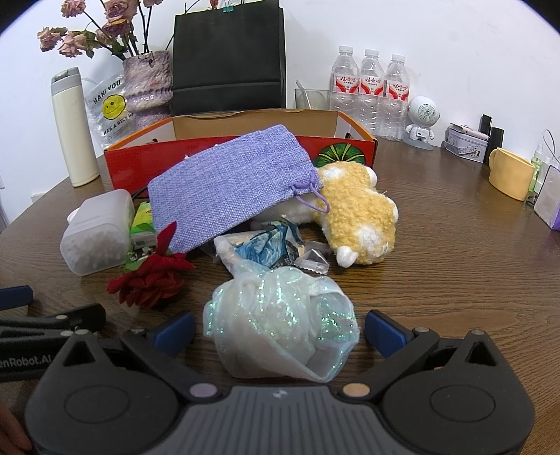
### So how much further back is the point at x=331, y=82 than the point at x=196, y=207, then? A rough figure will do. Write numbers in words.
Three hundred eighteen millimetres

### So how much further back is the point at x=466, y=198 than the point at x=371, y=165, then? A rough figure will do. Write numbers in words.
Fifty-two millimetres

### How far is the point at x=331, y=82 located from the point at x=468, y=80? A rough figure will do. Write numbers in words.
Three hundred eighty-nine millimetres

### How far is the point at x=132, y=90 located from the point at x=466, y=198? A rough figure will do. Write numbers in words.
Seven hundred four millimetres

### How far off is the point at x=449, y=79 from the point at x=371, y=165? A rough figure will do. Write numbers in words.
Five hundred twenty-four millimetres

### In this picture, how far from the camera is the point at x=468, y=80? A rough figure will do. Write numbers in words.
Four hundred thirty-eight millimetres

